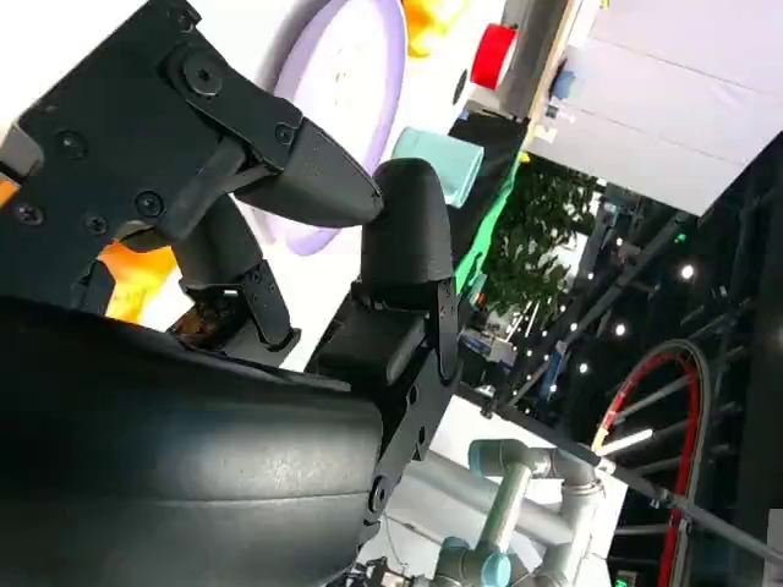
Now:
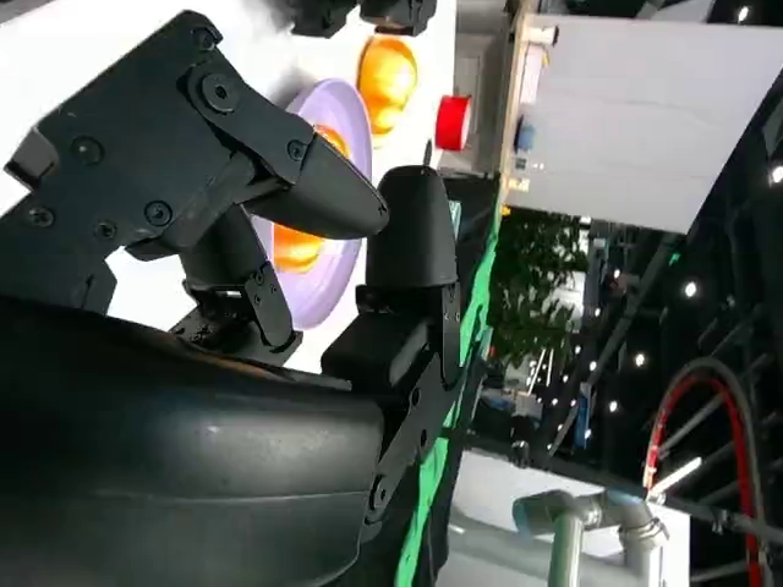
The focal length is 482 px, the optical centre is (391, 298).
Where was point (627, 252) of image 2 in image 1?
[634, 222]
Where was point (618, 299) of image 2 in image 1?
[615, 267]
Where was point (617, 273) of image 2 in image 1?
[619, 241]
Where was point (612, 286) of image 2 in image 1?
[612, 253]
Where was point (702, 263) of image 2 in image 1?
[707, 248]
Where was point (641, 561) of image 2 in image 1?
[575, 513]
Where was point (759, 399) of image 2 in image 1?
[722, 387]
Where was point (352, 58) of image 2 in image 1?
out of view
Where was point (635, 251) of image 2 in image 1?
[643, 223]
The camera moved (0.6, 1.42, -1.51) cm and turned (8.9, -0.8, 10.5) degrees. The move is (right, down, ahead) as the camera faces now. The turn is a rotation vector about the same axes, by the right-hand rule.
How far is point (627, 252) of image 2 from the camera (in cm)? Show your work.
Same point in image 1: (634, 222)
Lens distortion: small
With the camera's turn undone = (634, 222) rotated by (-8.9, 0.8, -10.5) degrees = (627, 254)
Shift in y = 254 - 252 = 2 px, too small to triangulate
Depth ≈ 431.3 cm
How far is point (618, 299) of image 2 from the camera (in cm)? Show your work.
Same point in image 1: (615, 267)
Lens distortion: small
With the camera's turn undone = (615, 267) rotated by (-8.9, 0.8, -10.5) degrees = (620, 301)
Shift in x = 620 - 618 = 2 px, too small to triangulate
Depth ≈ 443.0 cm
